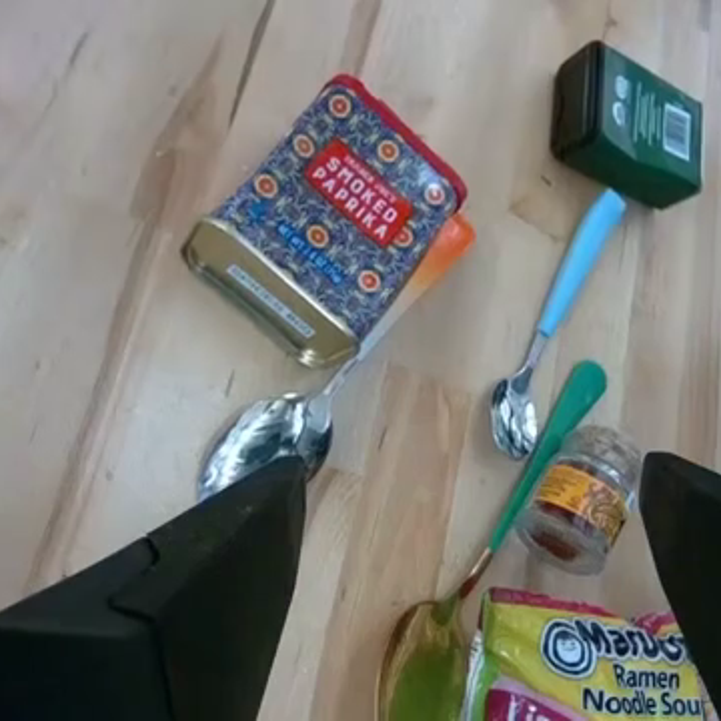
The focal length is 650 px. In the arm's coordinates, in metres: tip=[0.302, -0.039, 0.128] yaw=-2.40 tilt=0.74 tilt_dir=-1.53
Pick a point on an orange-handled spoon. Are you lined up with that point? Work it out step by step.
Orange-handled spoon: pixel (263, 441)
Spot straight below the gripper: (245, 486)
Gap right in the picture ≈ 0.004 m
Gap up in the picture ≈ 0.016 m
Picture right, in the arm's axes = (cos(yaw), sin(yaw)) = (cos(-2.40), sin(-2.40)) = (-0.737, -0.675)
Picture up, in the arm's axes = (-sin(yaw), cos(yaw)) = (0.675, -0.737)
Move = gap right × picture right + gap up × picture up = 0.004 × (-0.737, -0.675) + 0.016 × (0.675, -0.737) = (0.008, -0.014) m
Target = tip + move = (0.302, -0.039) + (0.008, -0.014) = (0.310, -0.053) m
Length of the move = √(0.008² + (-0.014)²) = 0.016 m
Lined up (within 0.02 m)? 0.016 < 0.02, so yes
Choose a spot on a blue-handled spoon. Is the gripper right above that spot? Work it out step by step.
Blue-handled spoon: pixel (561, 301)
Spot straight below the gripper: (245, 486)
Gap right in the picture ≈ 0.148 m
Gap up in the picture ≈ 0.090 m
Picture right, in the arm's axes = (cos(yaw), sin(yaw)) = (cos(-2.40), sin(-2.40)) = (-0.737, -0.675)
Picture up, in the arm's axes = (-sin(yaw), cos(yaw)) = (0.675, -0.737)
Move = gap right × picture right + gap up × picture up = 0.148 × (-0.737, -0.675) + 0.090 × (0.675, -0.737) = (-0.048, -0.166) m
Target = tip + move = (0.302, -0.039) + (-0.048, -0.166) = (0.254, -0.205) m
Length of the move = √((-0.048)² + (-0.166)²) = 0.173 m
Lined up (within 0.02 m)? 0.173 ≥ 0.02, so no
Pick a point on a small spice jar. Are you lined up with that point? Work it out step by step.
Small spice jar: pixel (575, 499)
Spot straight below the gripper: (245, 486)
Gap right in the picture ≈ 0.124 m
Gap up in the picture ≈ -0.004 m
Picture right, in the arm's axes = (cos(yaw), sin(yaw)) = (cos(-2.40), sin(-2.40)) = (-0.737, -0.675)
Picture up, in the arm's axes = (-sin(yaw), cos(yaw)) = (0.675, -0.737)
Move = gap right × picture right + gap up × picture up = 0.124 × (-0.737, -0.675) + (-0.004) × (0.675, -0.737) = (-0.094, -0.081) m
Target = tip + move = (0.302, -0.039) + (-0.094, -0.081) = (0.208, -0.120) m
Length of the move = √((-0.094)² + (-0.081)²) = 0.124 m
Lined up (within 0.02 m)? 0.124 ≥ 0.02, so no
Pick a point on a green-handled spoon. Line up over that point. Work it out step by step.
Green-handled spoon: pixel (523, 481)
Spot straight below the gripper: (245, 486)
Gap right in the picture ≈ 0.122 m
Gap up in the picture ≈ 0.003 m
Picture right, in the arm's axes = (cos(yaw), sin(yaw)) = (cos(-2.40), sin(-2.40)) = (-0.737, -0.675)
Picture up, in the arm's axes = (-sin(yaw), cos(yaw)) = (0.675, -0.737)
Move = gap right × picture right + gap up × picture up = 0.122 × (-0.737, -0.675) + 0.003 × (0.675, -0.737) = (-0.088, -0.085) m
Target = tip + move = (0.302, -0.039) + (-0.088, -0.085) = (0.214, -0.124) m
Length of the move = √((-0.088)² + (-0.085)²) = 0.122 m
Already lined up (within 0.02 m)? 0.122 ≥ 0.02, so no
